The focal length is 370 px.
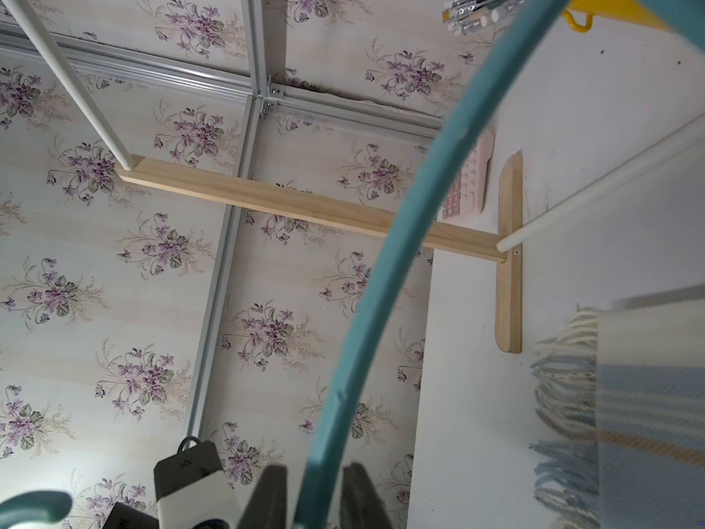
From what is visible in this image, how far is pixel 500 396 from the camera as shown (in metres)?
0.44

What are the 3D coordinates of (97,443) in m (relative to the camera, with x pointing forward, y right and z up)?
(0.582, -0.446, -0.292)

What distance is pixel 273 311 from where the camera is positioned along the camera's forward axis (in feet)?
2.26

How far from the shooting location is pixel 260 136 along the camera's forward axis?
737mm

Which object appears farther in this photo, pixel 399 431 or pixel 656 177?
pixel 399 431

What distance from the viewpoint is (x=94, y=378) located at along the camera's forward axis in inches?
23.53

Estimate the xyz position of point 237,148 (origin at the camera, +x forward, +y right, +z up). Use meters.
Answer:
(0.690, -0.224, 0.209)

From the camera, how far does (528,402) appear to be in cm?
39.2

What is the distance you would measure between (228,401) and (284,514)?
62.9 cm

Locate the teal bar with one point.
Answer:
[392,266]

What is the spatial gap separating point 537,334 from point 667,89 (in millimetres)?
214

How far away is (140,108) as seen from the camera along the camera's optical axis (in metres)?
0.69

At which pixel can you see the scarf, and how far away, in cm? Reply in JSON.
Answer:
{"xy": [686, 431], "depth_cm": 23.5}

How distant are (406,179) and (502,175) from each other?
30.1 cm

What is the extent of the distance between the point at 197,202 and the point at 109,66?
0.30m

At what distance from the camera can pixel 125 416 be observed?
0.60 metres

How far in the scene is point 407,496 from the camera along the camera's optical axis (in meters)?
0.68

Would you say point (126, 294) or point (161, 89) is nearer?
point (126, 294)

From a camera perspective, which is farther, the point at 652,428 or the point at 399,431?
the point at 399,431
